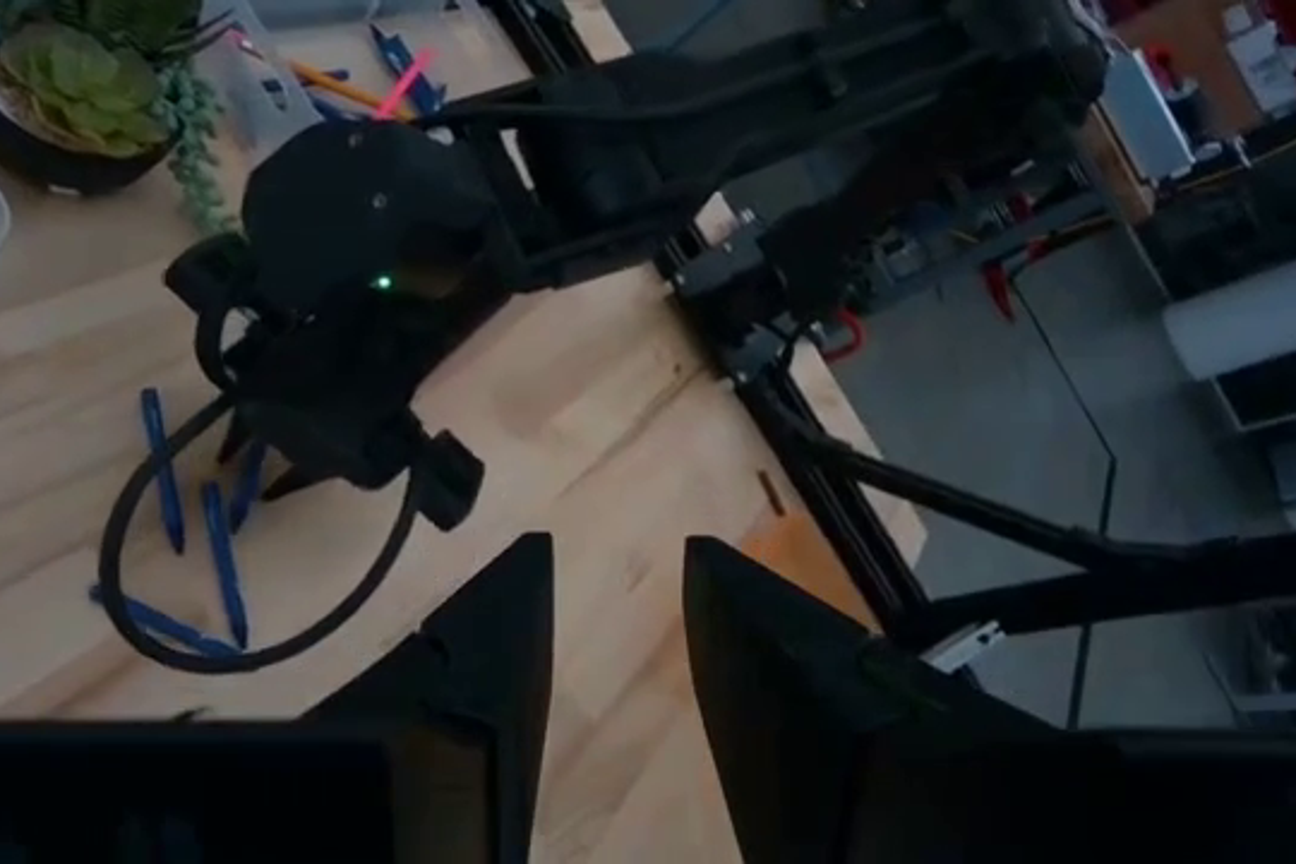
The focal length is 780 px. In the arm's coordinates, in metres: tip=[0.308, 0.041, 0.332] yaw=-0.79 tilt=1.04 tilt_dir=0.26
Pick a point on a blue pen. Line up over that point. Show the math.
Blue pen: pixel (152, 411)
Going straight down, the gripper lands at: (77, 767)
Gap right in the picture: about -0.013 m, after correcting for the viewing angle (in raw pixels, the point is right of the landing spot)
Gap up in the picture: about 0.172 m
Picture right, in the arm's axes = (cos(yaw), sin(yaw)) = (cos(-0.79), sin(-0.79)) = (0.704, -0.710)
Picture up, in the arm's axes = (-sin(yaw), cos(yaw)) = (0.710, 0.704)
Move = gap right * picture right + gap up * picture up = -0.013 * (0.704, -0.710) + 0.172 * (0.710, 0.704) = (0.113, 0.130) m
Goal = tip + move = (0.308, 0.041) + (0.113, 0.130) = (0.421, 0.171) m
Distance to move = sqrt(0.113^2 + 0.130^2) = 0.172 m
Lined up already (within 0.02 m)? 0.172 >= 0.02, so no
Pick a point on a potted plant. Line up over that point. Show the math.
Potted plant: pixel (82, 92)
Going straight down, the gripper lands at: (77, 767)
Gap right in the picture: about -0.092 m
Gap up in the picture: about 0.278 m
Picture right, in the arm's axes = (cos(yaw), sin(yaw)) = (cos(-0.79), sin(-0.79)) = (0.704, -0.710)
Picture up, in the arm's axes = (-sin(yaw), cos(yaw)) = (0.710, 0.704)
Move = gap right * picture right + gap up * picture up = -0.092 * (0.704, -0.710) + 0.278 * (0.710, 0.704) = (0.133, 0.261) m
Goal = tip + move = (0.308, 0.041) + (0.133, 0.261) = (0.441, 0.302) m
Distance to move = sqrt(0.133^2 + 0.261^2) = 0.293 m
Lined up already (within 0.02 m)? 0.293 >= 0.02, so no
